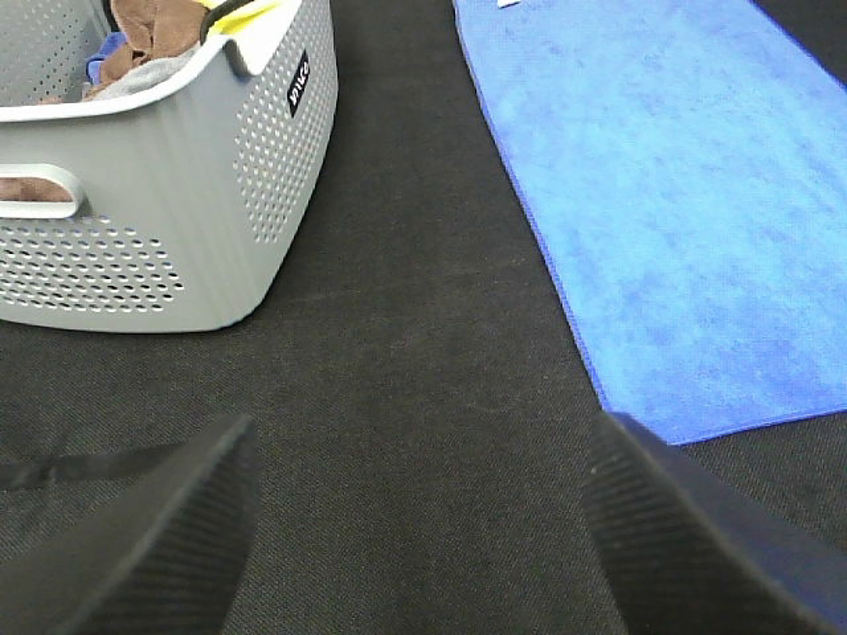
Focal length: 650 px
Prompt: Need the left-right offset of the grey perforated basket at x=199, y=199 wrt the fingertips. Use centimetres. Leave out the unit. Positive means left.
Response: +12.3

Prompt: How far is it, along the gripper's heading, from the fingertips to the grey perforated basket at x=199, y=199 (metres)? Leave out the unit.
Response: 0.269

